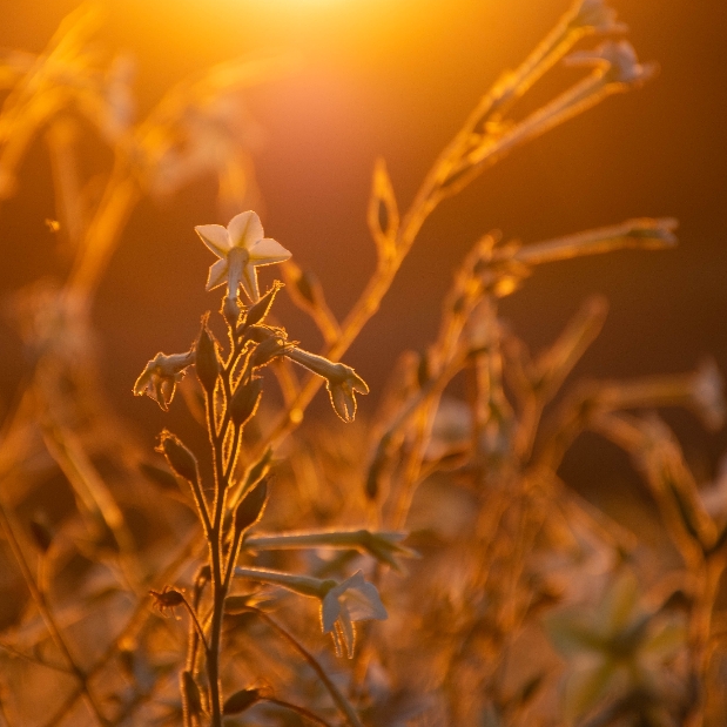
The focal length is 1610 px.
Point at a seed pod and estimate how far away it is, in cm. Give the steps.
Pixel: (207, 361)
Edges: (203, 324), (209, 395)
Size in pixels = sqrt((209 - 203)**2 + (395 - 324)**2) = 71 px
Real size ~ 1.5 cm
Distance = focal length * real size / size in pixels = 1610 * 1.5 / 71 = 34.0 cm
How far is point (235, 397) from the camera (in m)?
0.337
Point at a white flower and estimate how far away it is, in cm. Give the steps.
Pixel: (331, 600)
Edges: (239, 567), (386, 619)
Size in pixels = sqrt((386 - 239)**2 + (619 - 567)**2) = 156 px
Real size ~ 3.6 cm
Distance = focal length * real size / size in pixels = 1610 * 3.6 / 156 = 37.2 cm
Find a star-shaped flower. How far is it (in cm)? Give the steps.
Pixel: (240, 254)
Edges: (237, 215), (253, 301)
Size in pixels = sqrt((253 - 237)**2 + (301 - 215)**2) = 87 px
Real size ~ 1.9 cm
Distance = focal length * real size / size in pixels = 1610 * 1.9 / 87 = 35.2 cm
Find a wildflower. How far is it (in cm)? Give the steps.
Pixel: (341, 539)
Edges: (247, 539), (418, 553)
Size in pixels = sqrt((418 - 247)**2 + (553 - 539)**2) = 172 px
Real size ~ 4.2 cm
Distance = focal length * real size / size in pixels = 1610 * 4.2 / 172 = 39.3 cm
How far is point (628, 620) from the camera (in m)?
0.467
